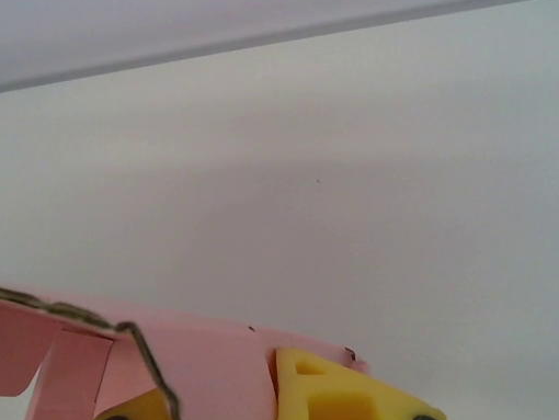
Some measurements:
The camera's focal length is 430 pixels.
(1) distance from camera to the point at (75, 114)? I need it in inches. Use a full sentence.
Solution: From the viewpoint of this photo, the point at (75, 114) is 17.3 in away.
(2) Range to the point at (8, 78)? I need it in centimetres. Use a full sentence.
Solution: In camera coordinates, the point at (8, 78) has a depth of 55.2 cm.
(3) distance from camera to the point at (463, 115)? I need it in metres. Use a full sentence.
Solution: The distance from the camera to the point at (463, 115) is 0.300 m.
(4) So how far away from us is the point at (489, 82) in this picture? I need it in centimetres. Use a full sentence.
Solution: The camera is separated from the point at (489, 82) by 31.0 cm.
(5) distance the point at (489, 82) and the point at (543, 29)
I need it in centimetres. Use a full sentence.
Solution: The straight-line distance between the point at (489, 82) and the point at (543, 29) is 6.8 cm.
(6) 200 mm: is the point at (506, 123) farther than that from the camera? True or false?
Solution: true
